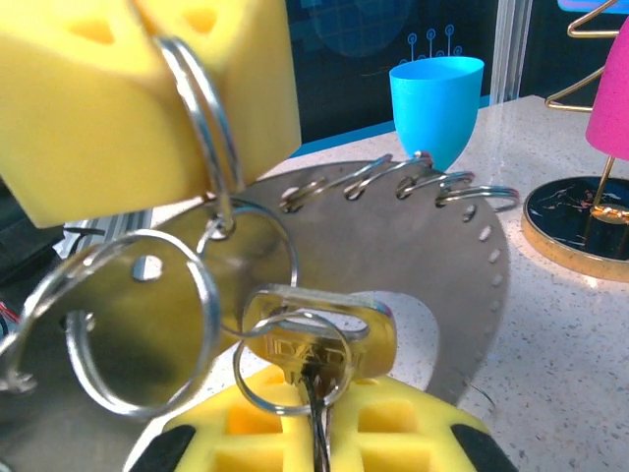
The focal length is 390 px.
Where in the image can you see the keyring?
(440, 182)

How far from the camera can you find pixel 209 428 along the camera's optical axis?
62 millimetres

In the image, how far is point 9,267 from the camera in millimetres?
327

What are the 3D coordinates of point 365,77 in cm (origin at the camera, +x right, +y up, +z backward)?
(8.8, 29.3, -69.1)

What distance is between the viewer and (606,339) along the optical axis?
0.937 ft

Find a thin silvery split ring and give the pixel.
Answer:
(199, 113)

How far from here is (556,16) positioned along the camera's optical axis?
62.9 cm

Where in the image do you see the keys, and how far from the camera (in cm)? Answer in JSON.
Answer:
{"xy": [319, 335], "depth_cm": 6.8}

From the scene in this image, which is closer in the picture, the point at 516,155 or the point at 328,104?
the point at 516,155

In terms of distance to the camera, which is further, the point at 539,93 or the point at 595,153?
the point at 539,93

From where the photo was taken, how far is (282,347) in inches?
2.82

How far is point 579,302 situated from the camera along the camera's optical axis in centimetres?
31.7

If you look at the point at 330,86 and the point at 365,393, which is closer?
the point at 365,393

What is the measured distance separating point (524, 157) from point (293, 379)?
55.8cm

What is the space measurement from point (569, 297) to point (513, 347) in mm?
78

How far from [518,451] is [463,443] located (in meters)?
0.228

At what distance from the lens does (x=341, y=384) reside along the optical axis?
0.234 ft

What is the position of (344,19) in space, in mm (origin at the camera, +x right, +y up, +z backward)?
(47, 363, -629)

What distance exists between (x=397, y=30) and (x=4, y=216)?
632 mm

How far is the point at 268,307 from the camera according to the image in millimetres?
70
